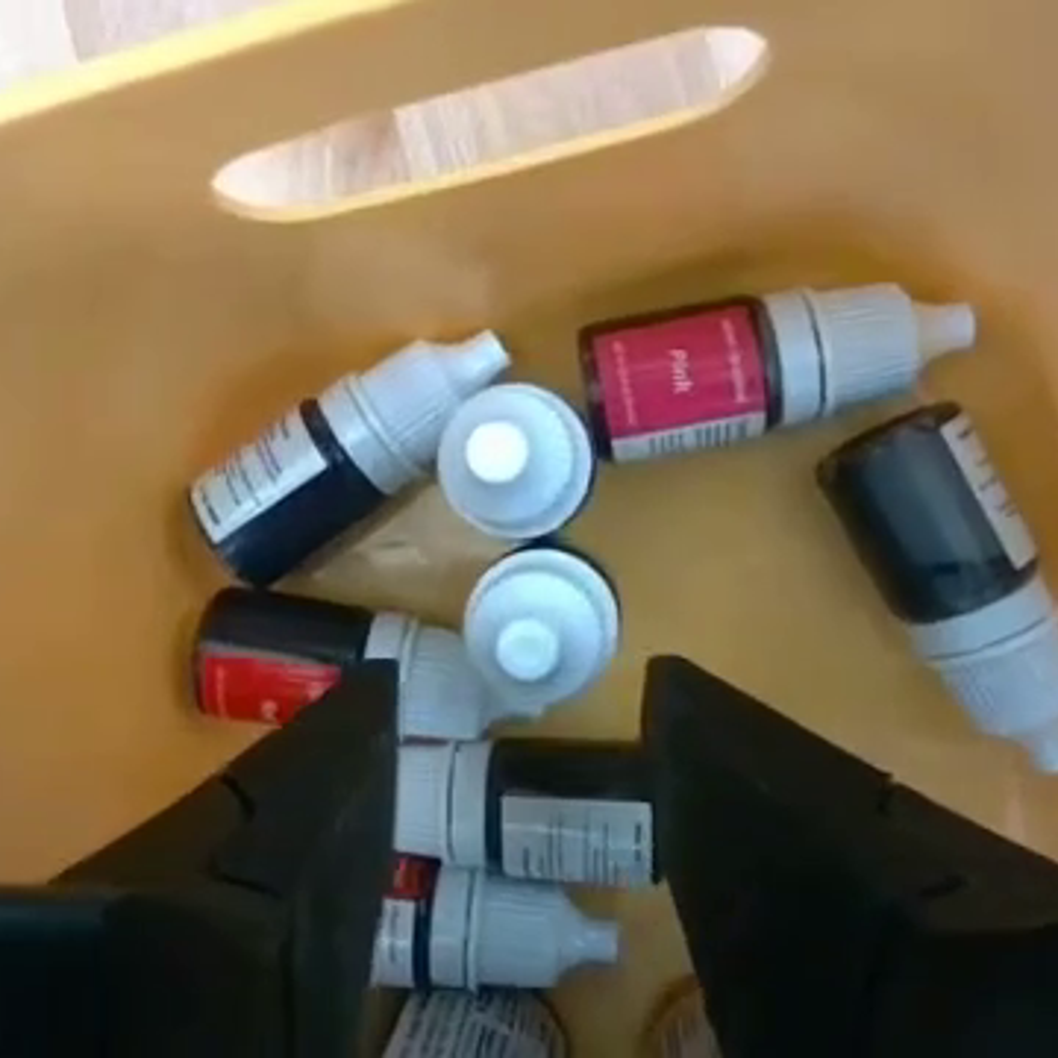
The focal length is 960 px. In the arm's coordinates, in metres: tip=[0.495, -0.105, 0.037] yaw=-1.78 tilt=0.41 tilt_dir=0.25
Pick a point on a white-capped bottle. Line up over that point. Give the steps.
White-capped bottle: at (512, 815)
Spot straight below the gripper: (519, 704)
Offset right in the picture ≈ -0.003 m
Offset up in the picture ≈ -0.017 m
Picture right, in the arm's axes = (cos(yaw), sin(yaw)) = (cos(-1.78), sin(-1.78)) = (-0.208, -0.978)
Picture up, in the arm's axes = (-sin(yaw), cos(yaw)) = (0.978, -0.208)
Move = offset right · picture right + offset up · picture up = -0.003 · (-0.208, -0.978) + (-0.017) · (0.978, -0.208) = (-0.016, 0.006) m
Target = tip + move = (0.495, -0.105) + (-0.016, 0.006) = (0.479, -0.099) m
Length of the move = √((-0.016)² + 0.006²) = 0.017 m
Lined up to begin with (within 0.02 m)? 0.017 < 0.02, so yes
